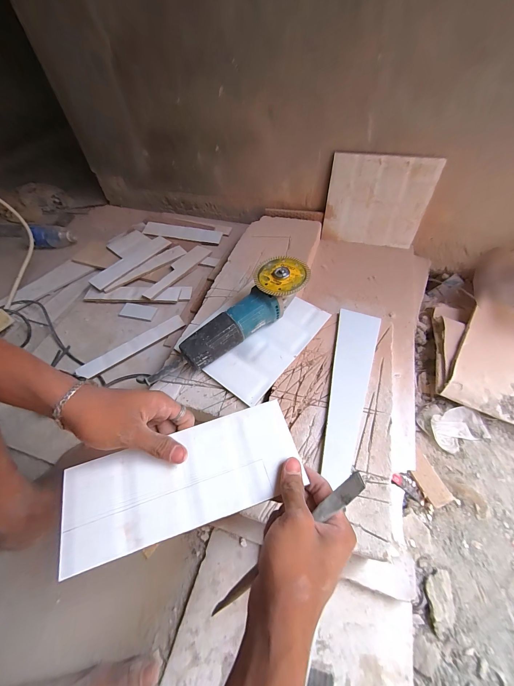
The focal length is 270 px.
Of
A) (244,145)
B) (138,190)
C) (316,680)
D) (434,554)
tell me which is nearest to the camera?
(316,680)

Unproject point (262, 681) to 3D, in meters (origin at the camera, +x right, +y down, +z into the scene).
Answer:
(0.004, 0.227, 0.183)

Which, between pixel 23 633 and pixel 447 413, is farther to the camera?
pixel 447 413

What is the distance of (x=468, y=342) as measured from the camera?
0.68 meters

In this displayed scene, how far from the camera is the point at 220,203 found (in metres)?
0.87

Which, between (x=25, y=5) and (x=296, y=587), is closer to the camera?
(x=296, y=587)

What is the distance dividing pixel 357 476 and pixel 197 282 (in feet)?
2.04

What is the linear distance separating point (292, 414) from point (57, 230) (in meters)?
0.91

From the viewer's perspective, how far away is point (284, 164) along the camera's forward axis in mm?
738

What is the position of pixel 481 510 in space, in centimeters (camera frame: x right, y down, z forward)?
(43.3, 32.4, 52.6)

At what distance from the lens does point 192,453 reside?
0.30m

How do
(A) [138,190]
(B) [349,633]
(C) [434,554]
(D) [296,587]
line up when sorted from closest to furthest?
(D) [296,587], (B) [349,633], (C) [434,554], (A) [138,190]

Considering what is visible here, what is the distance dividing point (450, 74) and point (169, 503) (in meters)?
0.86

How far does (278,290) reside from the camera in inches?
18.82

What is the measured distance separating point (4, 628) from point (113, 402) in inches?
15.00

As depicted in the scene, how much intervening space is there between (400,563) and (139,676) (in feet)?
1.19

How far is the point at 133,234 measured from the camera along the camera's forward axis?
2.765 feet

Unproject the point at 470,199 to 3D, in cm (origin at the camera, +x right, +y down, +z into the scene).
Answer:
(52.0, -34.8, 66.4)

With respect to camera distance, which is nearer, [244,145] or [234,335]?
[234,335]

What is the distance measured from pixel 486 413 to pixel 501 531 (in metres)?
0.23

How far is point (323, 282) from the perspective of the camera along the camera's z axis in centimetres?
71.2

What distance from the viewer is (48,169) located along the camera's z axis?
1270 millimetres

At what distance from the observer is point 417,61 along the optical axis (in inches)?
20.74
